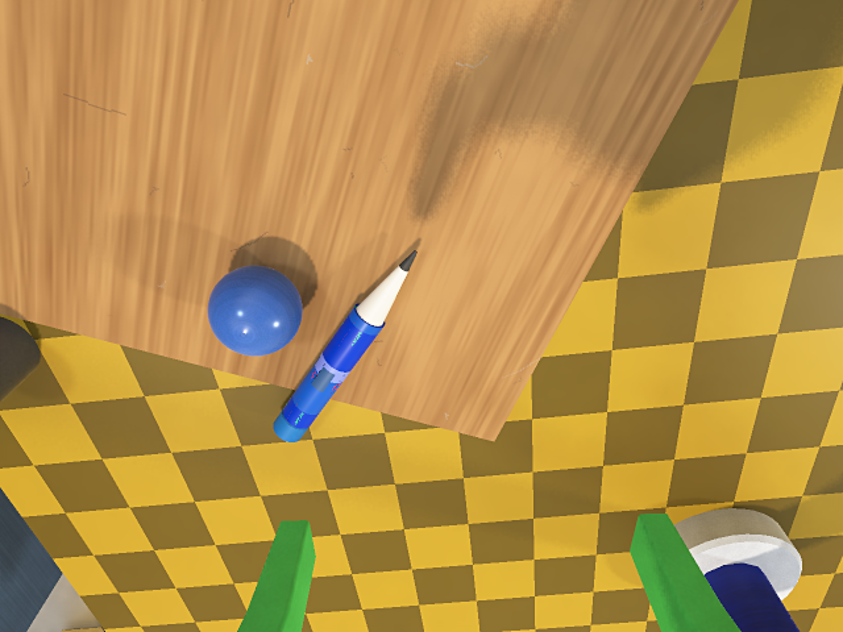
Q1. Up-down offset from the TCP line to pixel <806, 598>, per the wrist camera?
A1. Down: 0.249 m

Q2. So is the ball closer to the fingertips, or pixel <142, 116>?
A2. The ball

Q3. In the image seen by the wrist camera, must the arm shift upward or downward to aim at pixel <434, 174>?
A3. Up

